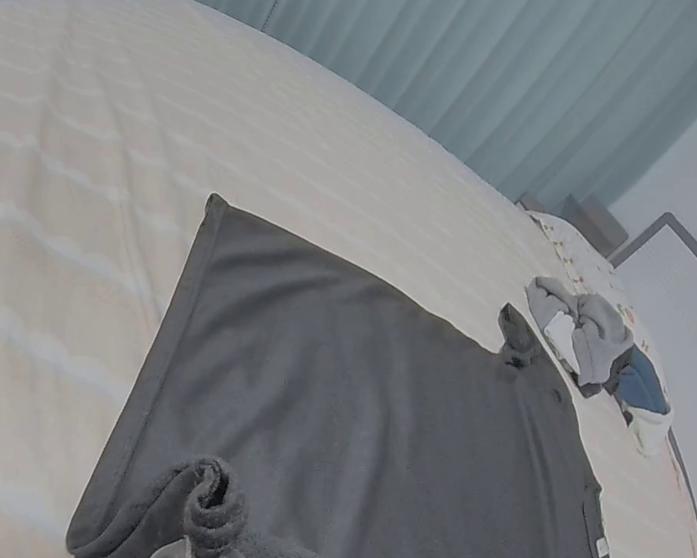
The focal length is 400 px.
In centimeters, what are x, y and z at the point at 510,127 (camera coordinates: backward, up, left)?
(-175.2, 64.9, -72.2)

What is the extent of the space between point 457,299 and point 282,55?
0.855m

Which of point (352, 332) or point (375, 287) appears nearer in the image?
point (352, 332)

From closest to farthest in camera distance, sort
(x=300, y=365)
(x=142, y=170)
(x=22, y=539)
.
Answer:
(x=22, y=539), (x=300, y=365), (x=142, y=170)

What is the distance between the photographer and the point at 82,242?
0.228 metres

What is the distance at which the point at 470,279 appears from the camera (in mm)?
651

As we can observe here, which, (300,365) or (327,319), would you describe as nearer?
(300,365)

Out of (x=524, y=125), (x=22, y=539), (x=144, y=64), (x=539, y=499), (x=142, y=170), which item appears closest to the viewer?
(x=22, y=539)

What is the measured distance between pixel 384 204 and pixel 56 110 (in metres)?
0.452

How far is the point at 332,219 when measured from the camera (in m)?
0.477

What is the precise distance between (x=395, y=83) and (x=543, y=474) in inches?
61.39

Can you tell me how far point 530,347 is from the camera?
58.5 cm

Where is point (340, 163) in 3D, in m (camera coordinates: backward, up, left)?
(-0.631, 0.177, 0.007)

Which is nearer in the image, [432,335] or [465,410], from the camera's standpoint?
[465,410]

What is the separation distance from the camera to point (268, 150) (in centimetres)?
50.6

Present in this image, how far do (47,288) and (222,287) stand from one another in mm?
122

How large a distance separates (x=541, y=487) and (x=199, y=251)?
16.45 inches

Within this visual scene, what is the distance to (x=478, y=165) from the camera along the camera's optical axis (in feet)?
6.037

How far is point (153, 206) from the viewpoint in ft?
0.978

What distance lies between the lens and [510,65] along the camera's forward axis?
1.603 metres

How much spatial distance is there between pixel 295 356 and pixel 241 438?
0.085 m

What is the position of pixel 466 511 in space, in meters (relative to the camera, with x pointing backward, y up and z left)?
(-0.302, -0.181, -0.108)

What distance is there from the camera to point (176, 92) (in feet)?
1.587
